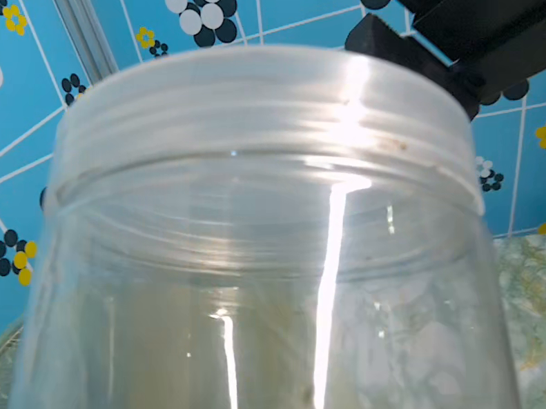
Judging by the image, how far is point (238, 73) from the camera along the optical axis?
2.35 inches

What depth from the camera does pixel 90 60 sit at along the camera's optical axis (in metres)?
0.722

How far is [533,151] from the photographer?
0.689 m

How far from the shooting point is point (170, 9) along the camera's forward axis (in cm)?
68.8

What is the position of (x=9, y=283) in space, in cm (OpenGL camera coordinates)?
(-32.3, -9.0, -55.6)

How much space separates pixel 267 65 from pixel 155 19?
2.332 ft

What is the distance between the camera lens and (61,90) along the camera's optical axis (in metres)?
0.674

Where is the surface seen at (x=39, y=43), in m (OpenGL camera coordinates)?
(-0.334, 0.216, -0.638)

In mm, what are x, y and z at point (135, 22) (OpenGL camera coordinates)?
(-215, 268, -706)

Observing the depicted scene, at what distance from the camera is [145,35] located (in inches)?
28.09

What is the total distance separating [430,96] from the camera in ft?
0.227

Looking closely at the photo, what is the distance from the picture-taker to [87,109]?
0.069m

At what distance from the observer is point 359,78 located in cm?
6.2

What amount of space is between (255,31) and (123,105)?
662 mm
